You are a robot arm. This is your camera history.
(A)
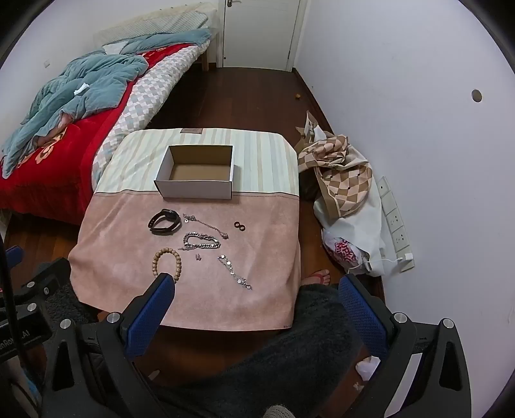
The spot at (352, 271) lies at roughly 31.0 in from the camera.
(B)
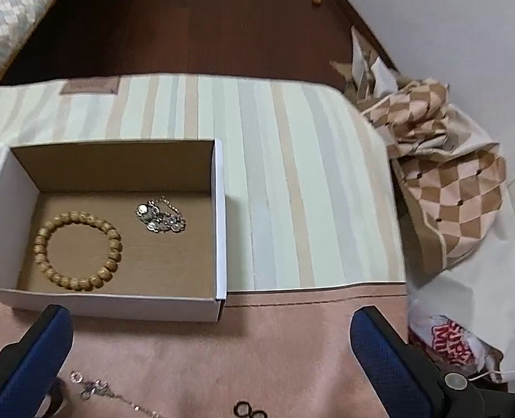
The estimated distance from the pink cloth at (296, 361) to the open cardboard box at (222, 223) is 4.9 in.
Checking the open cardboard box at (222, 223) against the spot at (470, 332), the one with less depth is the open cardboard box at (222, 223).
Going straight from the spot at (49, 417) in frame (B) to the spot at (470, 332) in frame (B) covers 26.5 in.
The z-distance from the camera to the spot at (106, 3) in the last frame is 51.2 in.
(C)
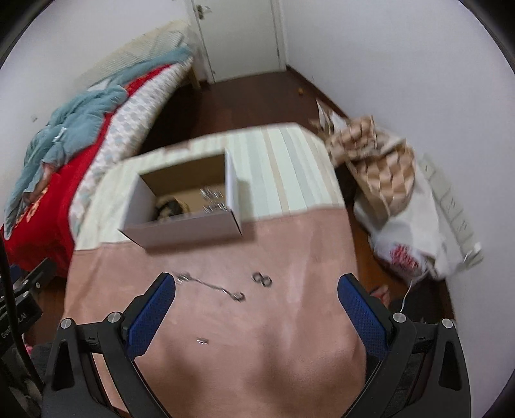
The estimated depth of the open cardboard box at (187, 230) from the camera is 10.6 in.
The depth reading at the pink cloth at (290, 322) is 8.8 in.
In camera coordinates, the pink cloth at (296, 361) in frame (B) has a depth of 9.5 in.
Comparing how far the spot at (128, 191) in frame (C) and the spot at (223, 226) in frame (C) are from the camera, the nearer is the spot at (223, 226) in frame (C).
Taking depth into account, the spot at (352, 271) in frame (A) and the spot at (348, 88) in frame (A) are 43.8 in apart.
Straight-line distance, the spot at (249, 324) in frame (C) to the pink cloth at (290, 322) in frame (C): 2.0 in.
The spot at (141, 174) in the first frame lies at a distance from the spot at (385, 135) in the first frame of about 40.2 in.
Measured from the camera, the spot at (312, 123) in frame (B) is 14.1 in away.
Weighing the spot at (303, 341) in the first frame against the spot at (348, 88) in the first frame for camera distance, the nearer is the spot at (303, 341) in the first frame.
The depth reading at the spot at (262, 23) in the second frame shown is 51.0 in.
